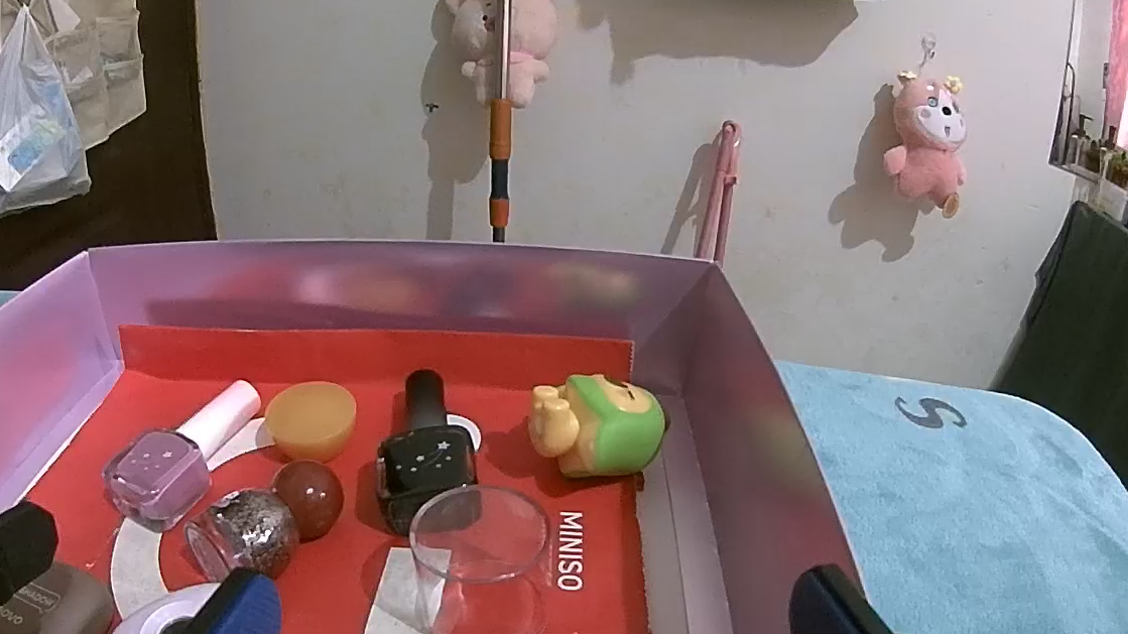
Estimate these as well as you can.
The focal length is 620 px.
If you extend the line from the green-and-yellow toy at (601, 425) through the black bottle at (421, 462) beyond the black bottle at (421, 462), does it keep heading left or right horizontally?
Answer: left
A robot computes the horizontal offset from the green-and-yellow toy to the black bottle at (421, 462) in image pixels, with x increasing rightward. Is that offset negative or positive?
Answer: negative
